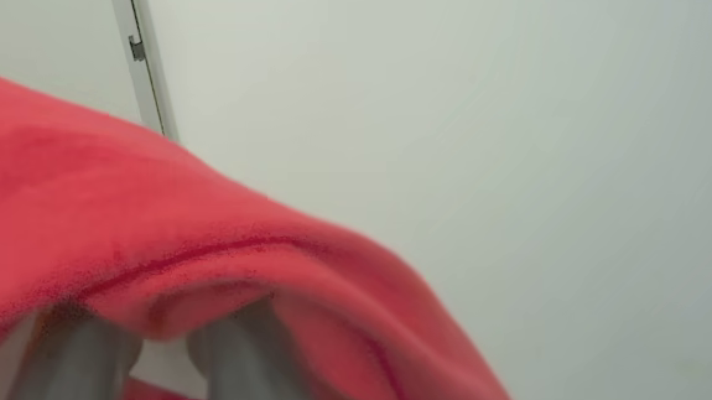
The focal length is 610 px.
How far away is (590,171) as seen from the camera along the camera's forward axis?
1.816 ft

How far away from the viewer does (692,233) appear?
0.529 m

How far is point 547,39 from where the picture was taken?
0.524 meters

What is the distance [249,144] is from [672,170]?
0.465 metres

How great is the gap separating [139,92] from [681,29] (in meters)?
0.583

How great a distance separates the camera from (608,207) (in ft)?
1.835

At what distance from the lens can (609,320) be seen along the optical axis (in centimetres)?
60.6

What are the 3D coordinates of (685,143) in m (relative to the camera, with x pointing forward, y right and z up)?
(0.502, 0.228, 0.041)

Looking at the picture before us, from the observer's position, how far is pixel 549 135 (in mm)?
561

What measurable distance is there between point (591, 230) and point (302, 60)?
326 millimetres

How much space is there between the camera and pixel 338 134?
2.298 feet

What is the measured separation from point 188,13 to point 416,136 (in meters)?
0.344

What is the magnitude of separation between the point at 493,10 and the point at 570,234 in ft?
0.669

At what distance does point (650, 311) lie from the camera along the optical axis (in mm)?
578

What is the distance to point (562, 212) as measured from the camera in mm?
584

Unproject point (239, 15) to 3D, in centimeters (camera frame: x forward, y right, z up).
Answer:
(70.9, -13.4, 22.0)

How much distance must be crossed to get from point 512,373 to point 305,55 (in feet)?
1.318

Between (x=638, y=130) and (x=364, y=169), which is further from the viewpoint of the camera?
(x=364, y=169)

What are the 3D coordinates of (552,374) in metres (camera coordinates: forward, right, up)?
(0.673, 0.187, -0.172)
